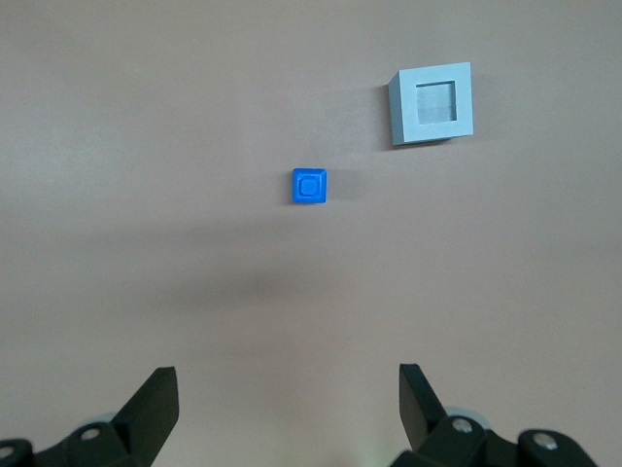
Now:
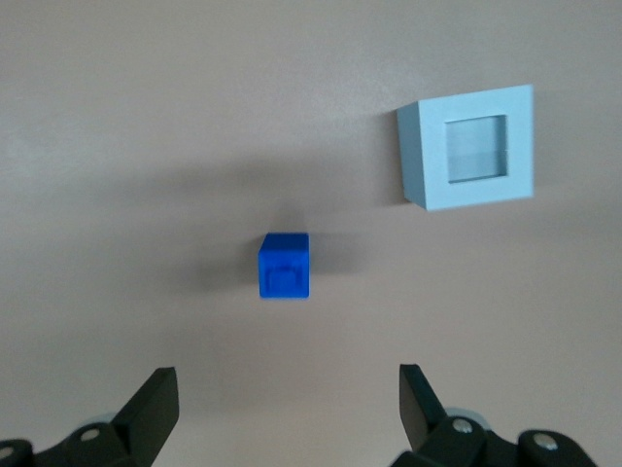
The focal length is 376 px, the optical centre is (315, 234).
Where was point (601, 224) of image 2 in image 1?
[533, 169]
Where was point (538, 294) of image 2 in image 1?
[490, 219]
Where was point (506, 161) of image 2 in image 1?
[456, 110]
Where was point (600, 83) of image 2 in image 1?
[526, 70]
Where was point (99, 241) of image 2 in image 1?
[181, 170]
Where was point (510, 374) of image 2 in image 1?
[471, 281]
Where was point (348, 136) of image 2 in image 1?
[355, 102]
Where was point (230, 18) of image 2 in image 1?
[280, 22]
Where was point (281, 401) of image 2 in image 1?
[301, 296]
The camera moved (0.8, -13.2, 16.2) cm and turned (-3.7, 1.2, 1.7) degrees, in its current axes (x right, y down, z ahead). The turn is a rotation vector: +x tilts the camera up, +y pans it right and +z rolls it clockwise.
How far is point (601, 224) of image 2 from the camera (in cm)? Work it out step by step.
Same point in image 1: (533, 169)
Lens distortion: small
With the camera's turn undone = (533, 169) rotated by (3.7, -1.2, -1.7) degrees = (523, 138)
Shift in y = 138 - 224 = -86 px
Pixels from centre = 138 - 234 = -96 px
Depth = (focal length * move down - pixels from centre * move ahead) / shift = (376 * (-13.2) - (-96) * 16.2) / (-86) = (-4963.2 - (-1555.2)) / (-86) = -3408 / (-86) = 39.6 cm
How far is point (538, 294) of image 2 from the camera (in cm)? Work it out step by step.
Same point in image 1: (490, 219)
Lens distortion: small
With the camera's turn undone = (490, 219) rotated by (3.7, -1.2, -1.7) degrees = (480, 190)
Shift in y = 190 - 294 = -104 px
Pixels from centre = 190 - 234 = -44 px
Depth = (focal length * move down - pixels from centre * move ahead) / shift = (376 * (-13.2) - (-44) * 16.2) / (-104) = (-4963.2 - (-712.8)) / (-104) = -4250.4 / (-104) = 40.9 cm
